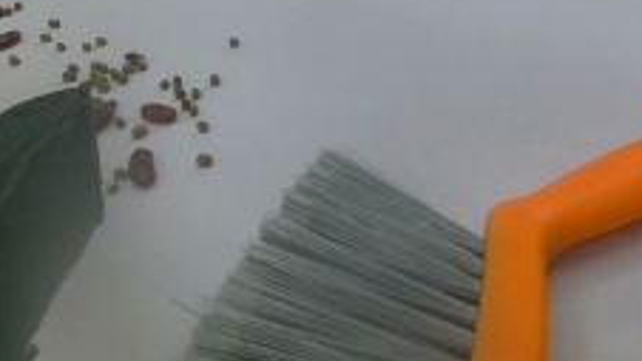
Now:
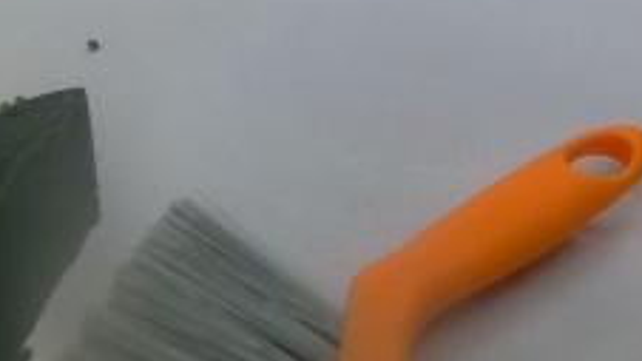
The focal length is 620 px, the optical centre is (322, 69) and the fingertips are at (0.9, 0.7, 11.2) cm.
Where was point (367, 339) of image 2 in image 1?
[509, 254]
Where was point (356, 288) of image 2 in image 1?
[494, 217]
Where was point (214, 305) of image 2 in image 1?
[371, 219]
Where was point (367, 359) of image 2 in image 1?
[511, 271]
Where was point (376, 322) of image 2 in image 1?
[515, 242]
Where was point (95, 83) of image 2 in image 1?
[237, 71]
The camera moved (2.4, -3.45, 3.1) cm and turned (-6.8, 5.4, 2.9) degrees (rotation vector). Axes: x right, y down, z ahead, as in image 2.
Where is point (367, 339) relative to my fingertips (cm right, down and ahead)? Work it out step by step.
Match in image 1: (509, 254)
Lens distortion: small
Without the rotation = (509, 254) rotated by (6.8, -5.4, -2.9) degrees = (450, 165)
Shift in y = 165 - 339 = -174 px
Pixels from centre = 165 - 69 = 96 px
Depth = (focal length * move down - pixels from centre * move ahead) / shift = (620 * (-3.45) - 96 * 3.1) / (-174) = (-2139 - 297.6) / (-174) = -2436.6 / (-174) = 14.0 cm
Right of the camera = (x - centre x) * depth / focal length = (367 - 322) * 14.0 / 620 = 1.0 cm
Down from the camera = (y - centre y) * depth / focal length = (339 - 69) * 14.0 / 620 = 6.1 cm
Offset = (right, down, depth) - fingertips = (1.0, 6.1, 14.0) - (0.9, 0.7, 11.2) = (0.1, 5.4, 2.8) cm
Between the fingers? no
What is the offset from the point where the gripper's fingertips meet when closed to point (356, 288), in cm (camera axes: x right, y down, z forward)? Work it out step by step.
Match in image 1: (494, 217)
Lens distortion: small
Without the rotation = (494, 217) rotated by (6.8, -5.4, -2.9) degrees = (435, 132)
Shift in y = 132 - 288 = -156 px
Pixels from centre = 132 - 69 = 63 px
Depth = (focal length * move down - pixels from centre * move ahead) / shift = (620 * (-3.45) - 63 * 3.1) / (-156) = (-2139 - 195.3) / (-156) = -2334.3 / (-156) = 15.0 cm
Right of the camera = (x - centre x) * depth / focal length = (356 - 322) * 15.0 / 620 = 0.8 cm
Down from the camera = (y - centre y) * depth / focal length = (288 - 69) * 15.0 / 620 = 5.3 cm
Offset = (right, down, depth) - fingertips = (0.8, 5.3, 15.0) - (0.9, 0.7, 11.2) = (-0.1, 4.6, 3.8) cm
Between the fingers? no
